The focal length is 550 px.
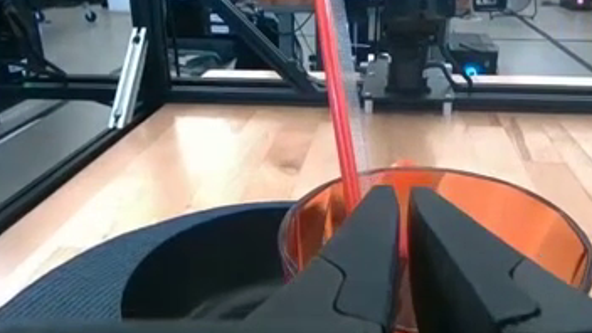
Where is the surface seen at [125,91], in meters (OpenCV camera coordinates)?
(-0.214, -0.096, 0.712)

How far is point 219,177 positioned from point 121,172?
10.0 centimetres

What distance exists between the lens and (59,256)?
0.44 m

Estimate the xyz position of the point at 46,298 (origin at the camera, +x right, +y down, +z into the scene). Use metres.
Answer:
(-0.155, 0.082, 0.365)

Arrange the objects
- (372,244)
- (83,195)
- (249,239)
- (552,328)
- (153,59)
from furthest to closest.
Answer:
(153,59), (83,195), (249,239), (372,244), (552,328)

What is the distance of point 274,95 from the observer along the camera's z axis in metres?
0.76

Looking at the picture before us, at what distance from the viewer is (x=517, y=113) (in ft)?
2.30

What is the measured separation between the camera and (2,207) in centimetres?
49.4

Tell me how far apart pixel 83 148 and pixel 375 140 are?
1.049 feet

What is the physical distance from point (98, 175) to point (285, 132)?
0.705 feet

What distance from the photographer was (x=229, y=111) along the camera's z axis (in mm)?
733

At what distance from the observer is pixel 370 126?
0.66 meters

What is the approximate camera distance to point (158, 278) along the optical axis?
34.7cm

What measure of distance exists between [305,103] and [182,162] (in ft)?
0.74

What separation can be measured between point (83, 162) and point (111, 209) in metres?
0.11

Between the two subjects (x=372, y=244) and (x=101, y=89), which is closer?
(x=372, y=244)

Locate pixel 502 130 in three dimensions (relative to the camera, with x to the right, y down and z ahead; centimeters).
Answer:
(25.5, -4.4, 65.2)

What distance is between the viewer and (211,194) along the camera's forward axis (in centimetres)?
53.0

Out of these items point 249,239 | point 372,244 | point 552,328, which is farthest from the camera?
point 249,239

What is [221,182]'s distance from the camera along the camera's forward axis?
55.1cm

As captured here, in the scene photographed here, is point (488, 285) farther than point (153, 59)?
No

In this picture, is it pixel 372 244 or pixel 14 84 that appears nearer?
pixel 372 244

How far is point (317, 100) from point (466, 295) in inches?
27.08
